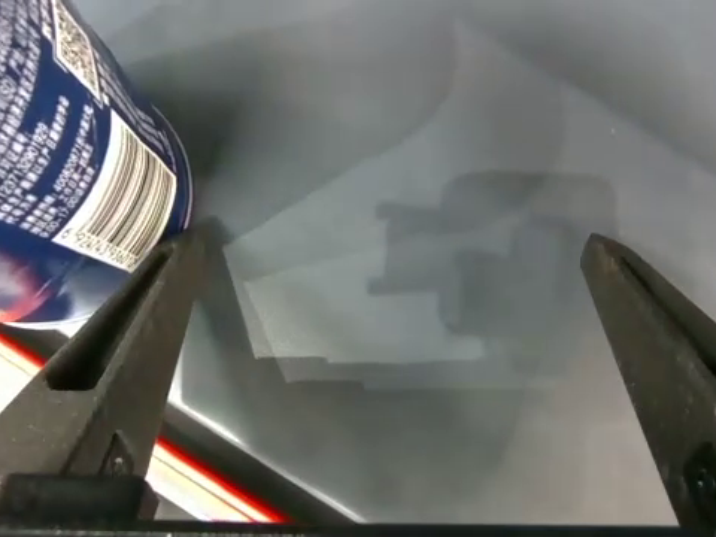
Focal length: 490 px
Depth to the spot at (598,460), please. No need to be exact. About 13 cm.
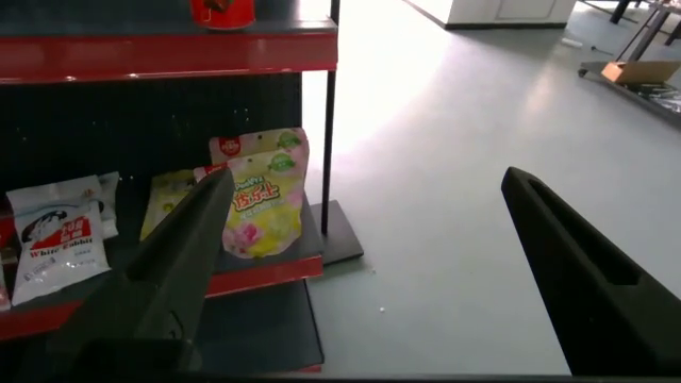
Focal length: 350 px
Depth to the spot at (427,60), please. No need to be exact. About 270 cm.
